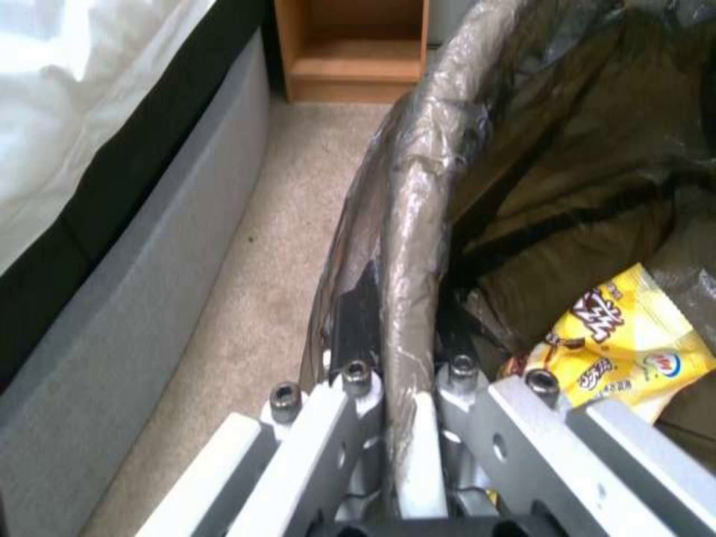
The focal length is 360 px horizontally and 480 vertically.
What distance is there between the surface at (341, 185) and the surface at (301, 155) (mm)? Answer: 150mm
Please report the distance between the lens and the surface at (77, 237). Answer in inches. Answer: 17.6in
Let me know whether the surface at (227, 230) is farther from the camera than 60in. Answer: No
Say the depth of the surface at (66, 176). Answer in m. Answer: 0.375m
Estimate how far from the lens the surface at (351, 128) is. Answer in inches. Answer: 40.0in
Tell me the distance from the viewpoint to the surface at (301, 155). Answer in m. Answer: 0.955m
